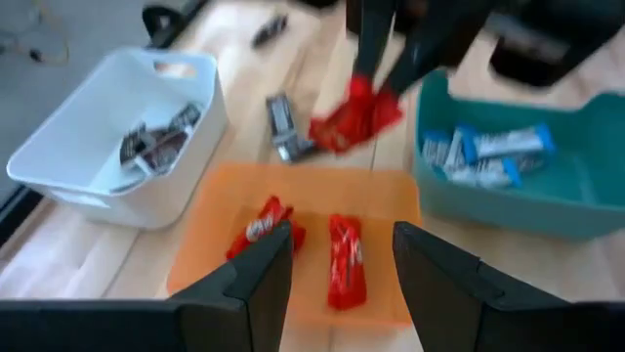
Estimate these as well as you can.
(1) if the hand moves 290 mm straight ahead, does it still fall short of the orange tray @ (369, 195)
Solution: no
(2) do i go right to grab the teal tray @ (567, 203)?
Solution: yes
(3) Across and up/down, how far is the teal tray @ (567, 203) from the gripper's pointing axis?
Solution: right: 177 mm and down: 41 mm
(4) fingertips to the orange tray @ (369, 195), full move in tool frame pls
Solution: right: 40 mm, down: 60 mm and forward: 178 mm
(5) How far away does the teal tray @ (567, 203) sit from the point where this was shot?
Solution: around 232 mm
